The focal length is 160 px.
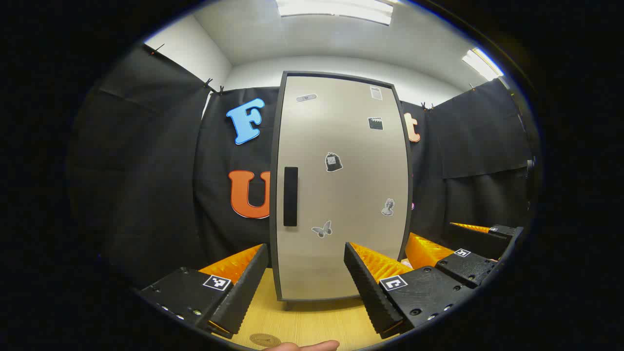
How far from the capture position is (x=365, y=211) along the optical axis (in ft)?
1.162

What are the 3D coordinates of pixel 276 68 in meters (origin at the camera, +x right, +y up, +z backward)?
(-0.351, 1.282, -1.214)

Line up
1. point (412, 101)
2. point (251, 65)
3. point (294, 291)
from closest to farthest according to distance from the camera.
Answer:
point (294, 291)
point (412, 101)
point (251, 65)

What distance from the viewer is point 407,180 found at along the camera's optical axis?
365 mm

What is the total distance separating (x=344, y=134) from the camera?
1.207 feet

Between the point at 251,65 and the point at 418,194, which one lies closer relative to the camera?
the point at 418,194

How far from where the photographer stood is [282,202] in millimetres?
345

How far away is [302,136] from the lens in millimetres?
362

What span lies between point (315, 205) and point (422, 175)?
35.99 inches

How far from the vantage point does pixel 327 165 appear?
0.359 meters

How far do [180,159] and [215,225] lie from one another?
48.0 cm

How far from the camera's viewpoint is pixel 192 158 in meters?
0.734

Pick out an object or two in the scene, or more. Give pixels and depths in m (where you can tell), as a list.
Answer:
- round coaster (265,340)
- cabinet (341,194): 0.355 m
- wooden table (312,319)
- black handle (290,196): 0.340 m

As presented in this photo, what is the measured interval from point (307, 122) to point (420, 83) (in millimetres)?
1743

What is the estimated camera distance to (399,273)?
0.074 m

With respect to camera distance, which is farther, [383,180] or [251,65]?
[251,65]

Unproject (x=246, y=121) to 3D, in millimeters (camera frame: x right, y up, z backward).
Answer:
(-402, 401, -871)

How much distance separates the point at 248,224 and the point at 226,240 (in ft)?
0.658
